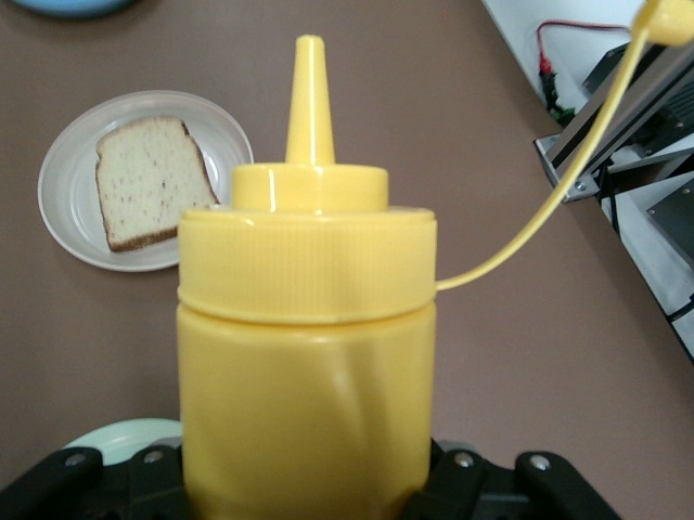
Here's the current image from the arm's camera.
**Question:** How far away does the spot at pixel x=638, y=316 sit from the point where this was shot? (Unit: millimetres) Roughly is fine. Digits only.
**Answer:** 405

**Question:** How far away does the spot at pixel x=419, y=351 sit from the point where this was shot? (Unit: millimetres) Roughly is fine. Digits only.
**Answer:** 83

**Question:** How far away does the spot at pixel x=621, y=445 sit from the point where this was shot? (Unit: millimetres) Roughly is fine. Digits only.
**Answer:** 360

**Question:** How far away does the spot at pixel x=146, y=281 sit from the point where this was shot? (Unit: millimetres) Roughly is fine. Digits only.
**Answer:** 384

**Question:** How far away does the spot at pixel x=191, y=306 sit from the point where this was shot? (Unit: millimetres) Roughly is fine. Digits only.
**Answer:** 78

**Question:** How far away does the spot at pixel x=333, y=425 sit from the point where this was shot? (Unit: millimetres) Roughly is fine. Digits only.
**Answer:** 74

**Question:** dist the spot at pixel x=146, y=281 to the spot at pixel x=638, y=316? (Unit: millimetres) Roughly is fine. Digits only.
**Answer:** 469

**Question:** How far away from the viewer does the spot at pixel x=519, y=444 sit? (Unit: millimetres) Roughly is fine. Digits only.
**Answer:** 354

